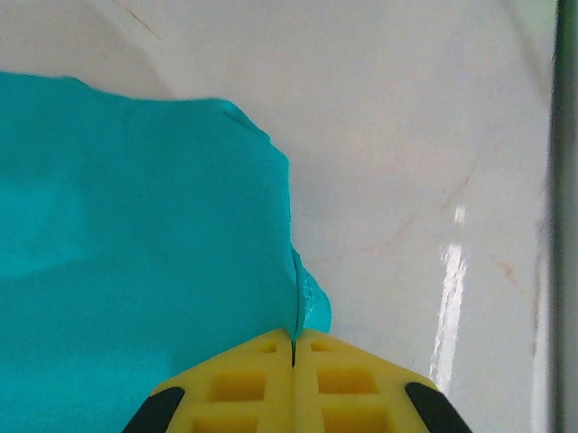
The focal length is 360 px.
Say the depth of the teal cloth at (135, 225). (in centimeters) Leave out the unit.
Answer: 15.6
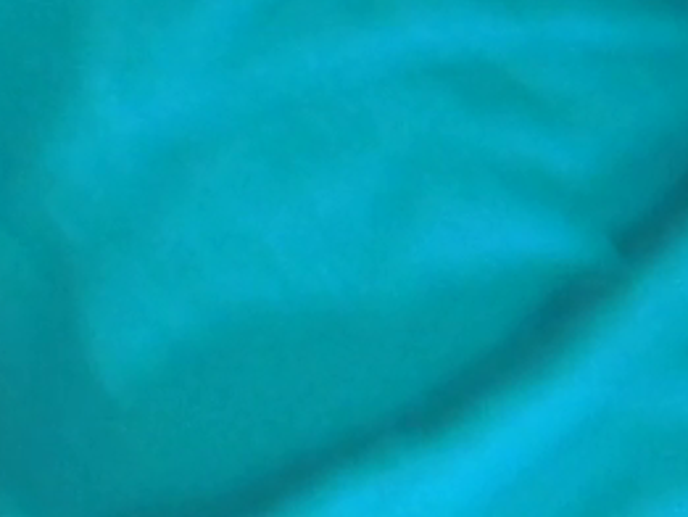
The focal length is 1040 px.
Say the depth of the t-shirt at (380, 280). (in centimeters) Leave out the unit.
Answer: 19.2
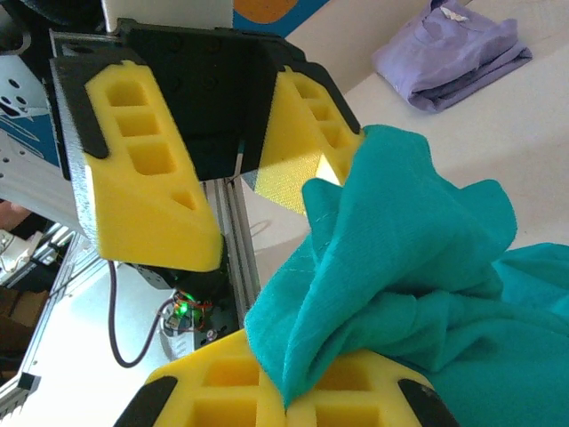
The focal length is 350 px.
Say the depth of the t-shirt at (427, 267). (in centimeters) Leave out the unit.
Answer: 7.7
